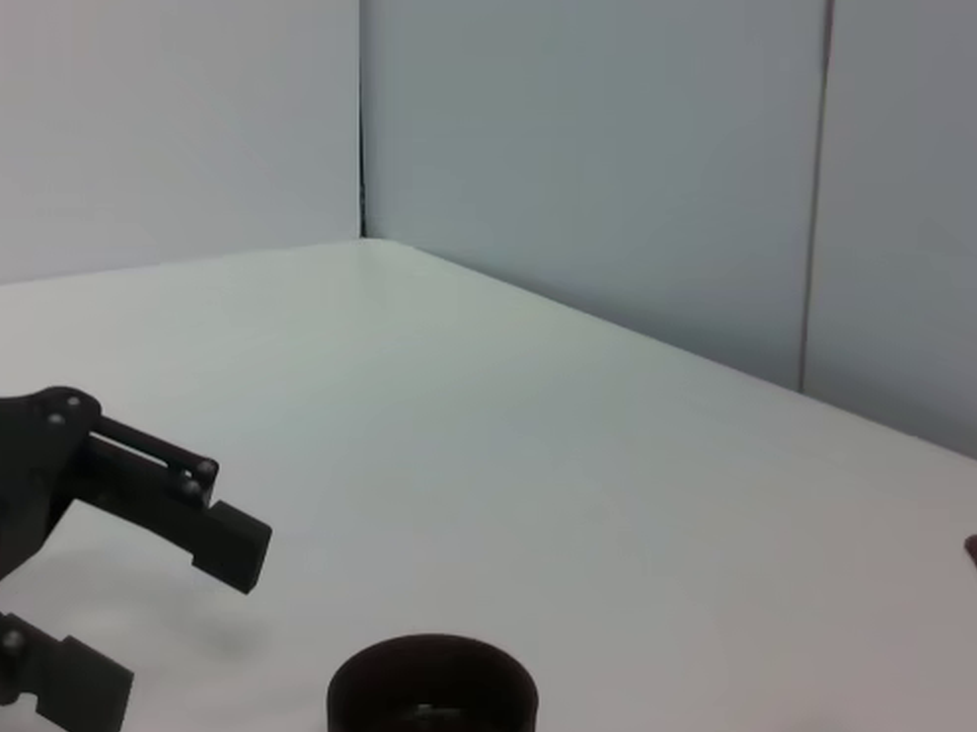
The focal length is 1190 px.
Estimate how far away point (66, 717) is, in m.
0.262
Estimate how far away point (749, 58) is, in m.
0.591
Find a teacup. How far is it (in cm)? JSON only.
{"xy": [433, 705], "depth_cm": 31.6}
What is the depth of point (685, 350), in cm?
66.2
